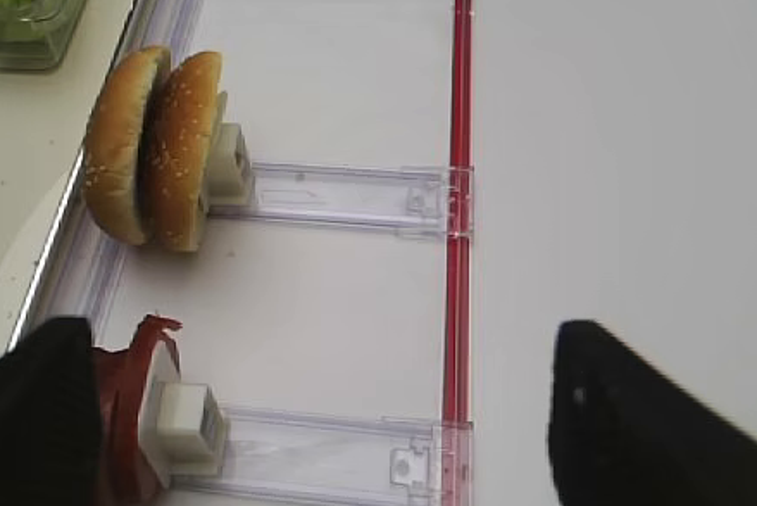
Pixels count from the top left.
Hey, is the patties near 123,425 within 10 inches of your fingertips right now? Yes
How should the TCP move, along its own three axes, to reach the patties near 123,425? 2.7 inches to the left / 4.8 inches down / 5.4 inches forward
